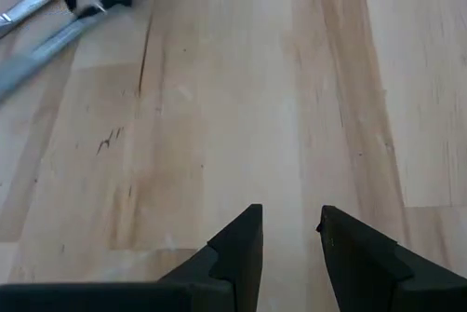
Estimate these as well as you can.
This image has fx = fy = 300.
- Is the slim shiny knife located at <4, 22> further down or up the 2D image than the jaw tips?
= up
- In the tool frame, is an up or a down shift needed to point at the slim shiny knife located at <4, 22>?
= up
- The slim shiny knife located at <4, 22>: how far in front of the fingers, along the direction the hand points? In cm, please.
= 12.3
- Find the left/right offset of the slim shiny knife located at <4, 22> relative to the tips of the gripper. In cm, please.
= 18.5 left
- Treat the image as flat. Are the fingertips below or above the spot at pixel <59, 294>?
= above
